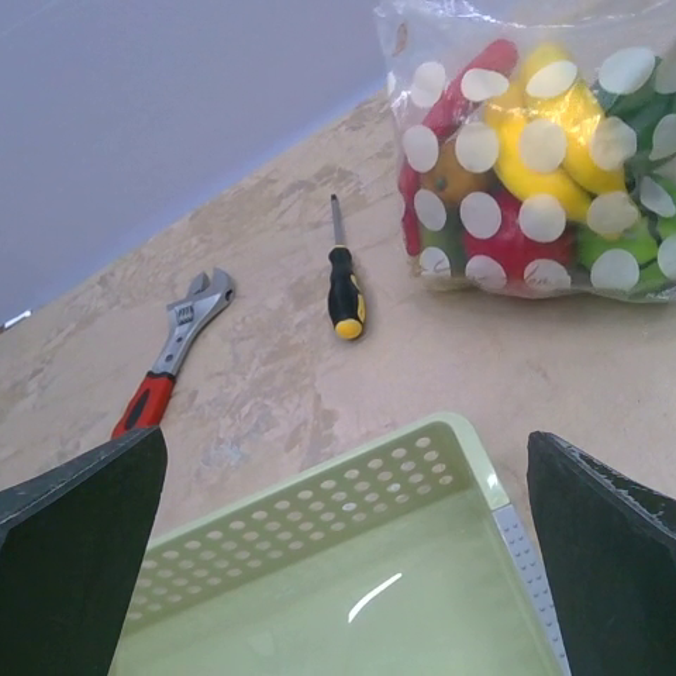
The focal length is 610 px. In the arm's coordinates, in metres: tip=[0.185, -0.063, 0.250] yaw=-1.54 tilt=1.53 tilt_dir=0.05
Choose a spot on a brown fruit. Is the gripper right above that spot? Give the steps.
Brown fruit: pixel (447, 179)
Going straight down, the gripper lands at: (521, 654)
Offset right in the picture ≈ 0.013 m (measured parallel to the ground, though from here the point appears left of the landing spot)
Offset up in the picture ≈ 0.253 m
Picture right, in the arm's axes = (cos(yaw), sin(yaw)) = (cos(-1.54), sin(-1.54)) = (0.031, -1.000)
Picture up, in the arm's axes = (-sin(yaw), cos(yaw)) = (1.000, 0.031)
Move = offset right · picture right + offset up · picture up = 0.013 · (0.031, -1.000) + 0.253 · (1.000, 0.031) = (0.253, -0.005) m
New position = tip + move = (0.185, -0.063) + (0.253, -0.005) = (0.438, -0.068) m
Length of the move = √(0.253² + (-0.005)²) = 0.253 m
Lined up (within 0.02 m)? 0.253 ≥ 0.02, so no
